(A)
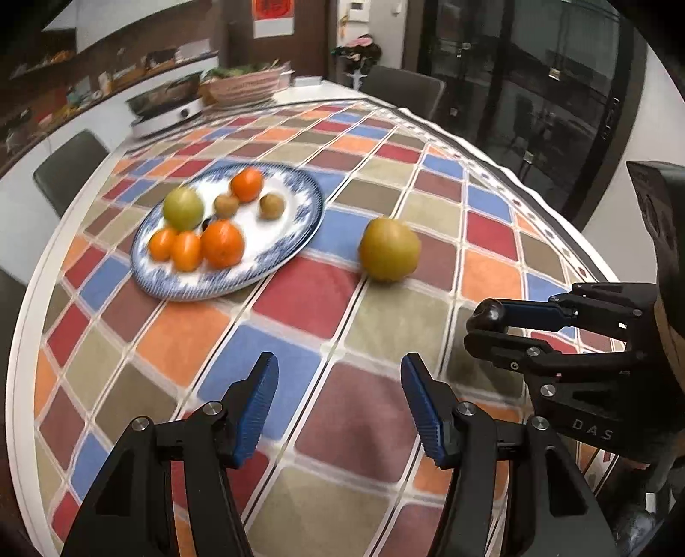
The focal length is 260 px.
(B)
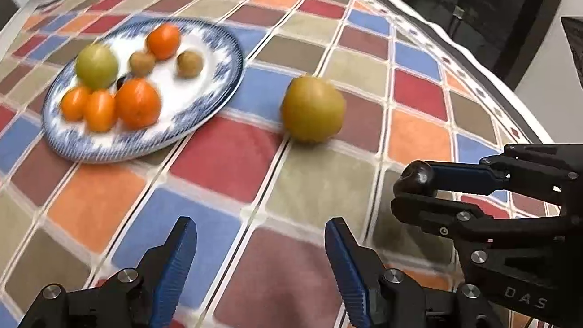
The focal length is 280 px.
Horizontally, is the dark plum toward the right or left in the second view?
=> right
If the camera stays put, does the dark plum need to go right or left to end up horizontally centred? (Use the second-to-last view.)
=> left
